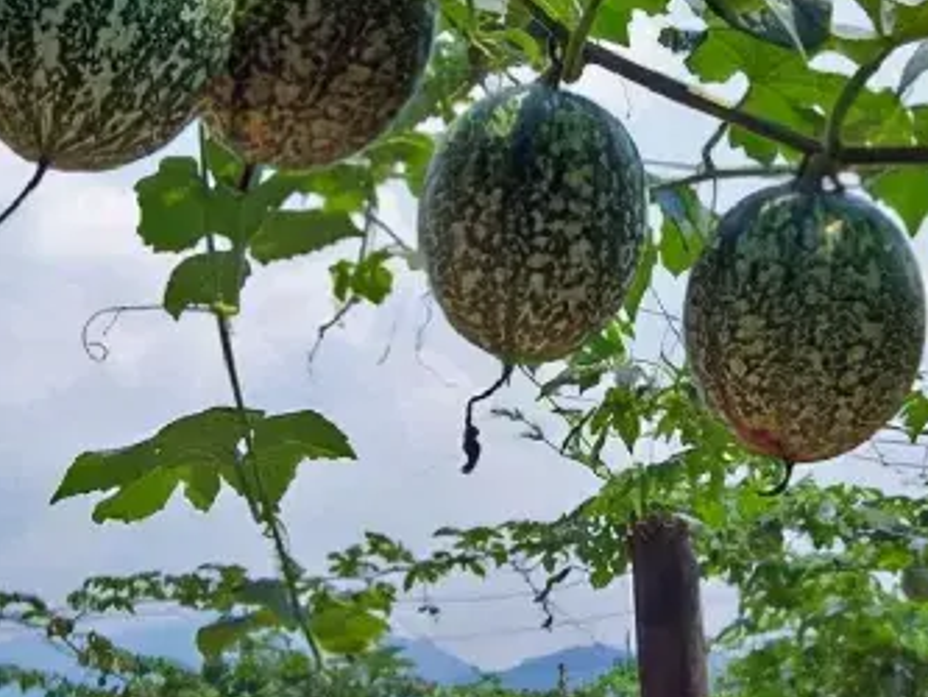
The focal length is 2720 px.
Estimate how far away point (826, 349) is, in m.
1.741
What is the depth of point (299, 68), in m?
1.566
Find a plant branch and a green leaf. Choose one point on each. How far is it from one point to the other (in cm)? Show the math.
Plant branch: pixel (249, 439), depth ≈ 195.4 cm
Green leaf: pixel (202, 461), depth ≈ 203.6 cm
Difference in the image plane ≈ 5.4 cm
Depth difference = 203.6 - 195.4 = 8.2 cm
Distance = √(difference in the image plane² + depth difference²) = √(5.4² + 8.2²) = 9.8 cm
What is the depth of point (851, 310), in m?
1.750
